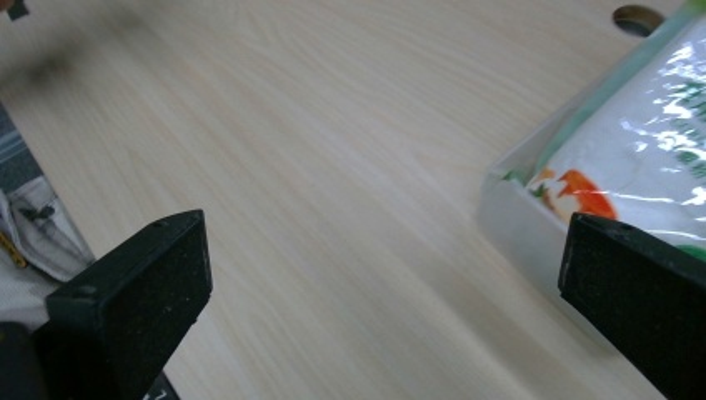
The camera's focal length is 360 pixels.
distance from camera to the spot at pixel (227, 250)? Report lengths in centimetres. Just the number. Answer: 27.6
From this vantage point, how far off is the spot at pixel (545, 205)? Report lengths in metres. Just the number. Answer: 0.228
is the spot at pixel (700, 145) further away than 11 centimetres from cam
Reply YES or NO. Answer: YES
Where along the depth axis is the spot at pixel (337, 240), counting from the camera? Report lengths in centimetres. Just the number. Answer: 27.4
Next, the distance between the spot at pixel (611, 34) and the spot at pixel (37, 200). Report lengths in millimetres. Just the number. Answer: 575
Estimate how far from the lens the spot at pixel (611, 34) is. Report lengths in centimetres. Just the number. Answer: 35.4
